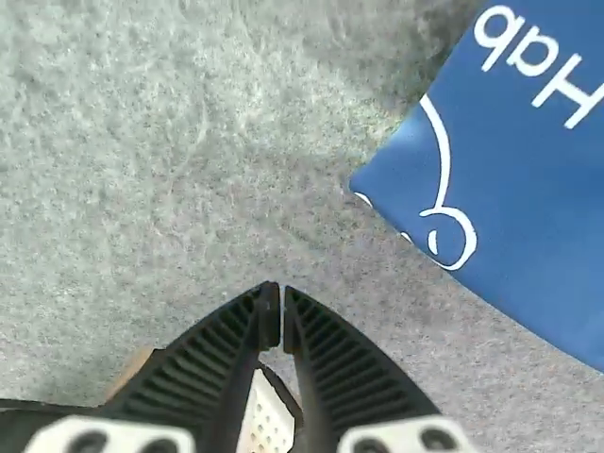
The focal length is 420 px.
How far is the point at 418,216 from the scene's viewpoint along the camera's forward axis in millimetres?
166

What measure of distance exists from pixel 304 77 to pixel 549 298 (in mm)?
136

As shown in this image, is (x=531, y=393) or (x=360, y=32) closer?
(x=360, y=32)

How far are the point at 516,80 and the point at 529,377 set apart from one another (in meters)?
0.195

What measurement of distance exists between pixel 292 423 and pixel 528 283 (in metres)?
0.177

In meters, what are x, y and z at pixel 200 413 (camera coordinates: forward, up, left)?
(0.082, -0.036, 0.021)

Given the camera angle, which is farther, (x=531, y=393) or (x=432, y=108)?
(x=531, y=393)

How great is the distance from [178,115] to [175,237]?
6.4 centimetres

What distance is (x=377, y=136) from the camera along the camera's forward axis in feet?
0.658

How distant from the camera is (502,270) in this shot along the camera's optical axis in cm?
16.4

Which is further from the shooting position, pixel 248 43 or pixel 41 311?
pixel 41 311

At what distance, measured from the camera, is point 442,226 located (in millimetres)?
164

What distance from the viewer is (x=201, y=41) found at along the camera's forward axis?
0.606ft

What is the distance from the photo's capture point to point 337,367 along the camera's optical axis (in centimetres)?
9.7

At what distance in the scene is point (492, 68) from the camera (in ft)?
0.480

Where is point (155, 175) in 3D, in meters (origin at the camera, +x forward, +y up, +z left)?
(0.210, 0.026, 0.077)

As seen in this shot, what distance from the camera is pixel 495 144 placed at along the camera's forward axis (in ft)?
0.499

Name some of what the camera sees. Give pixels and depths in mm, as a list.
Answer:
- blue shirt [515, 170]: 153 mm
